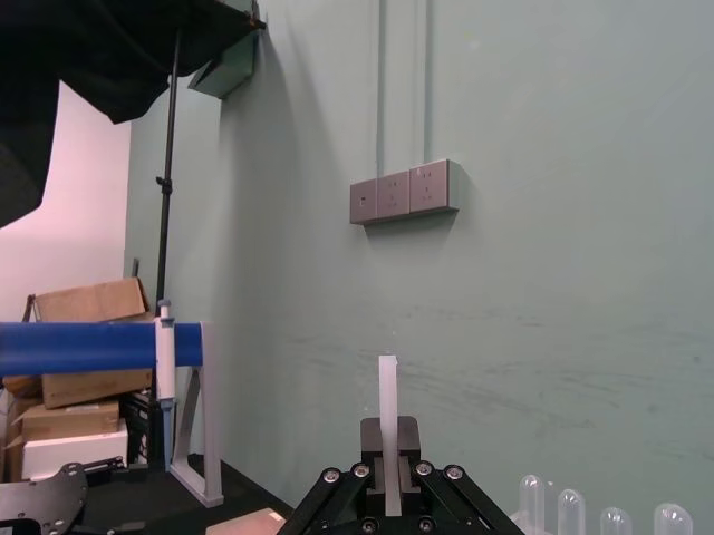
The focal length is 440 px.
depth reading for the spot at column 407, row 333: 880 millimetres
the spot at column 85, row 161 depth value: 2369 millimetres
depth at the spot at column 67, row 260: 2299 millimetres
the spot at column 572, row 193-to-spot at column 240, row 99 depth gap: 861 millimetres
